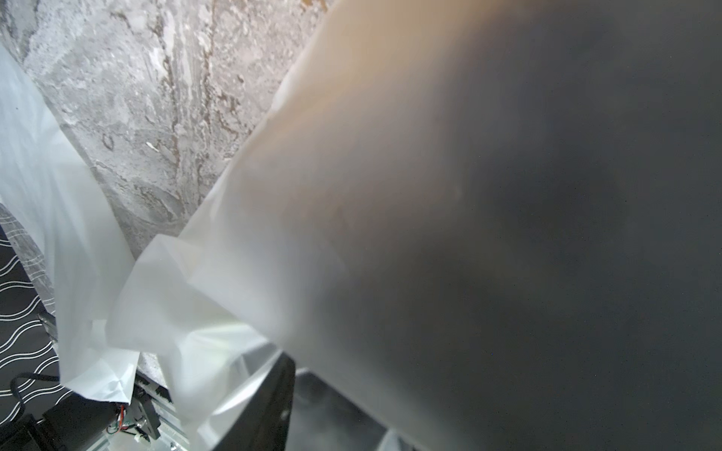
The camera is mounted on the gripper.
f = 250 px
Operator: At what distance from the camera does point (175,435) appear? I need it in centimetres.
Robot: 30.1 centimetres or so.
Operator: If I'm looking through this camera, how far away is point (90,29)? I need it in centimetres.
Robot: Around 14.3 centimetres.
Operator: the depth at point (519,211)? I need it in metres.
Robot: Maybe 0.077 metres.
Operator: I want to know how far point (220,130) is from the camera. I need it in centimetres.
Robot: 12.3 centimetres.
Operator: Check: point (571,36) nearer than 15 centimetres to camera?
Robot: Yes
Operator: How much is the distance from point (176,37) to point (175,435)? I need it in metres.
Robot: About 0.390 metres apart.
